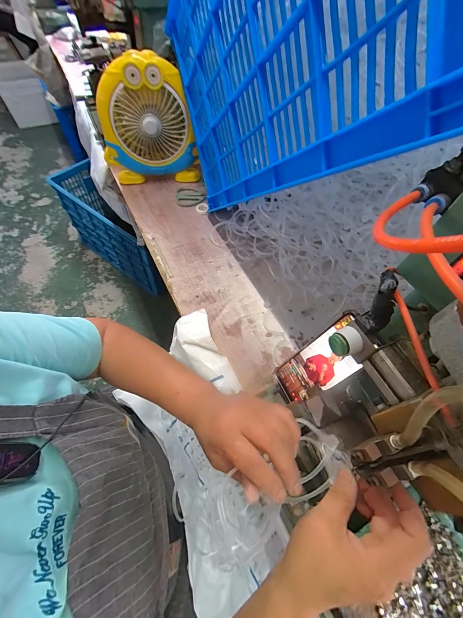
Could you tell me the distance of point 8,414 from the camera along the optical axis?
8.07 inches

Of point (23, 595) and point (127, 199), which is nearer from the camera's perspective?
point (23, 595)

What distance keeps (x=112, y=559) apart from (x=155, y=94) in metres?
0.844

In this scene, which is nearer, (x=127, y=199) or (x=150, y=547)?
(x=150, y=547)

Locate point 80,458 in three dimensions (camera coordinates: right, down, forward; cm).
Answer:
(-12.5, 12.3, 22.1)

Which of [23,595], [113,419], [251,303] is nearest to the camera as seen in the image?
[23,595]

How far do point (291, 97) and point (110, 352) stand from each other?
1.229 ft

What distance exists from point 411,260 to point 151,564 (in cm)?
35.4

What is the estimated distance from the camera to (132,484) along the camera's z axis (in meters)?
0.259

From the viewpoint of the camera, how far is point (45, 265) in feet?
5.047

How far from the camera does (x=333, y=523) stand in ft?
0.692

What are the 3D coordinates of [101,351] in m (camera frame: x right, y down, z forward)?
(-0.161, 0.052, 0.331)

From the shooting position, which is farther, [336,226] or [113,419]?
[336,226]

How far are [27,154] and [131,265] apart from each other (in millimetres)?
1549

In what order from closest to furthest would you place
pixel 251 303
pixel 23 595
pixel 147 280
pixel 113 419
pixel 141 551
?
1. pixel 23 595
2. pixel 141 551
3. pixel 113 419
4. pixel 251 303
5. pixel 147 280

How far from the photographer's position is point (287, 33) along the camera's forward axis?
0.291m

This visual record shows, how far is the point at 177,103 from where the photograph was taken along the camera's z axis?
66.4 cm

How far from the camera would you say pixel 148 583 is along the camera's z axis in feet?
0.753

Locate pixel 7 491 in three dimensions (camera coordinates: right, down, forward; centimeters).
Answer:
(-15.3, 12.4, 18.3)

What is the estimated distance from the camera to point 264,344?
54.1cm

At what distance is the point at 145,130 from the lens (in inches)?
26.89

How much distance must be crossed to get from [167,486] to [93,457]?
0.836 feet

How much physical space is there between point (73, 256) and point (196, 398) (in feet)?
5.295
